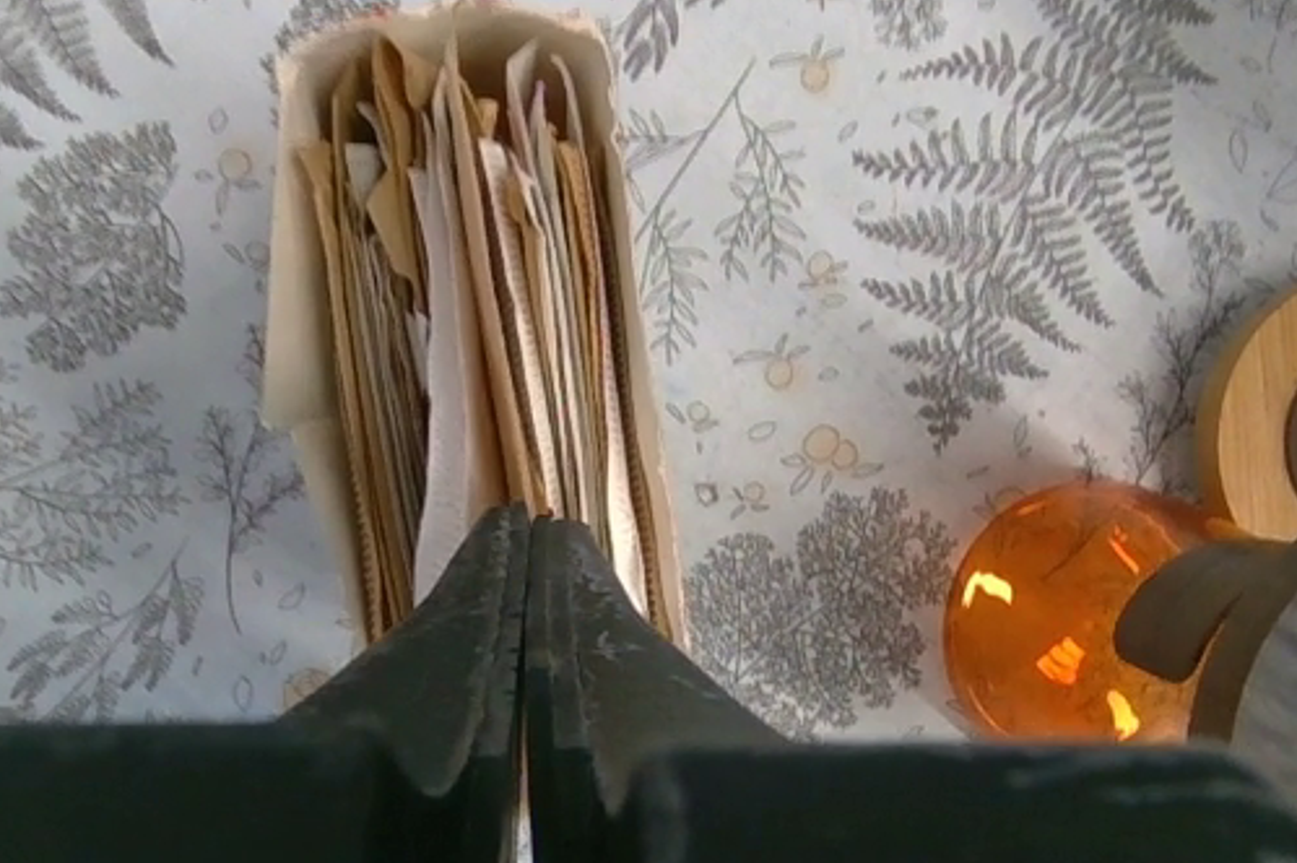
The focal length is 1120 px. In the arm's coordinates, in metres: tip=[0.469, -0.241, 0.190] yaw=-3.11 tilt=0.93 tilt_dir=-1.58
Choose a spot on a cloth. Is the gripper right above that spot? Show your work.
Cloth: pixel (1108, 48)
Where the gripper would land: (520, 505)
Error right in the image ≈ 0.176 m
Error up in the image ≈ 0.137 m
Image right, in the arm's axes = (cos(yaw), sin(yaw)) = (cos(-3.11), sin(-3.11)) = (-1.000, -0.032)
Image up, in the arm's axes = (-sin(yaw), cos(yaw)) = (0.032, -1.000)
Move = error right * image right + error up * image up = 0.176 * (-1.000, -0.032) + 0.137 * (0.032, -1.000) = (-0.172, -0.143) m
New position = tip + move = (0.469, -0.241) + (-0.172, -0.143) = (0.297, -0.384) m
Length of the move = sqrt((-0.172)^2 + (-0.143)^2) = 0.224 m
Lined up (within 0.02 m)? 0.224 >= 0.02, so no
